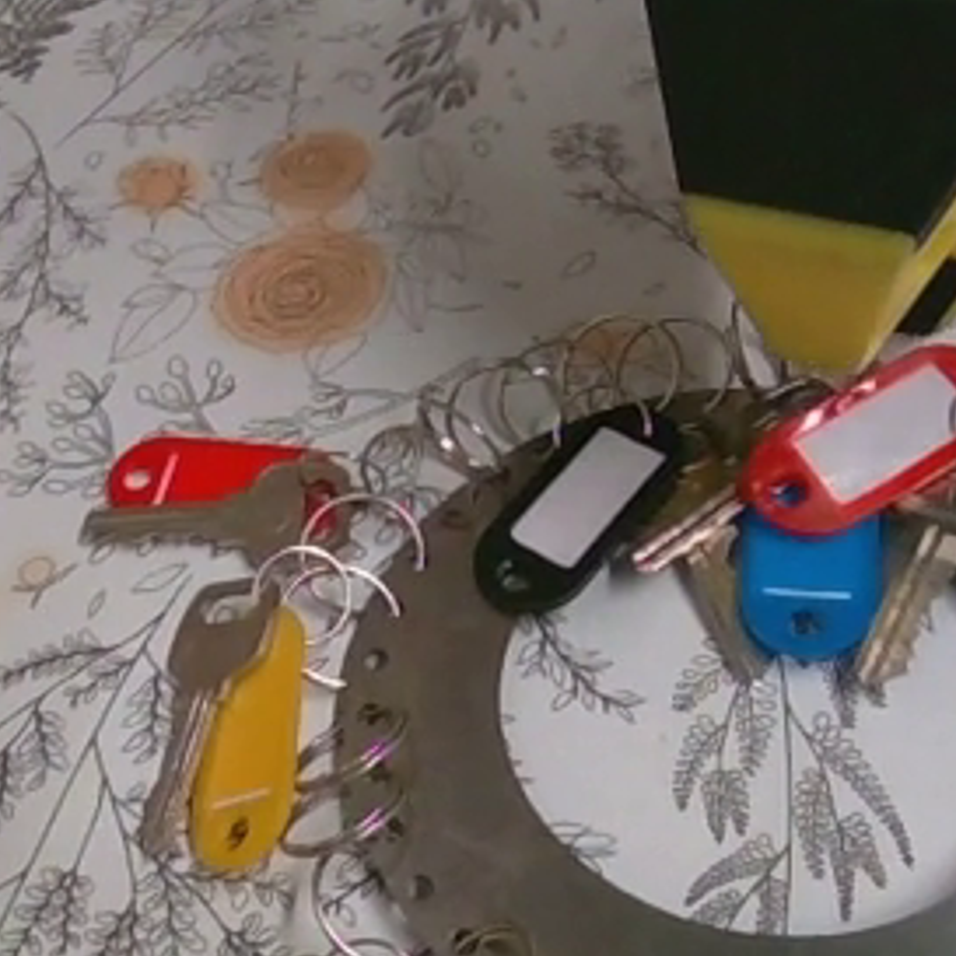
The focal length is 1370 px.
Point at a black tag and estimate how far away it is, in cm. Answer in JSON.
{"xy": [583, 513], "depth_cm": 24.8}
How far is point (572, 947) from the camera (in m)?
0.21
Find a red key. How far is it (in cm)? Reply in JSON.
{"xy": [190, 481], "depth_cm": 27.4}
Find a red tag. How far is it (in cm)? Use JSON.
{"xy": [877, 439], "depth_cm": 23.8}
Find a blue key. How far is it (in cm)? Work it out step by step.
Location: (803, 590)
Opposite edges: (737, 583), (880, 594)
Size in the image = sqrt((880 - 737)^2 + (594 - 583)^2) = 143 px
Real size: about 2.4 cm
Depth = focal length * real size / size in the image = 1370 * 2.4 / 143 = 23.0 cm
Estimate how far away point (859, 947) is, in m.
0.20
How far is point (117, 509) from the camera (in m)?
0.28
